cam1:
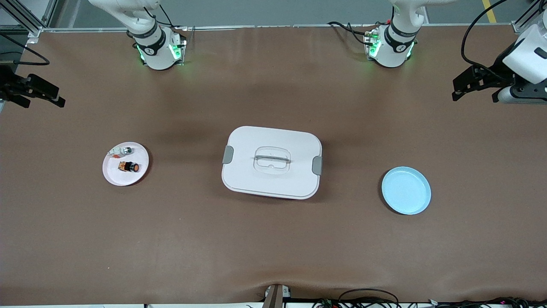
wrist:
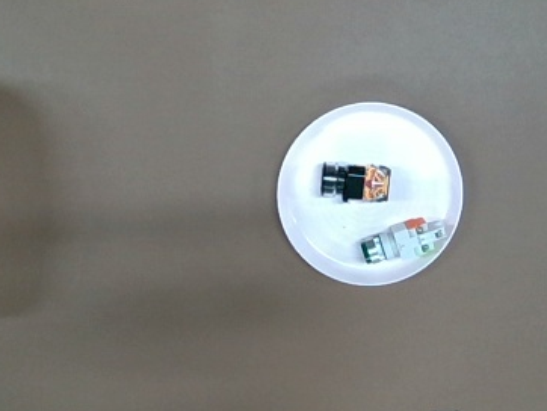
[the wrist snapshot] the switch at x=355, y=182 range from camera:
57.0 cm
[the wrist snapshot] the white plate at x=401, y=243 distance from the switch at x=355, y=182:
7.5 cm
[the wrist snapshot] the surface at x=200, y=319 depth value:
64.1 cm
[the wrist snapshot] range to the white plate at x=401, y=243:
56.9 cm
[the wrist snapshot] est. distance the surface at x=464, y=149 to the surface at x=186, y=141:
28.4 cm
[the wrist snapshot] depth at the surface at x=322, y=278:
61.8 cm
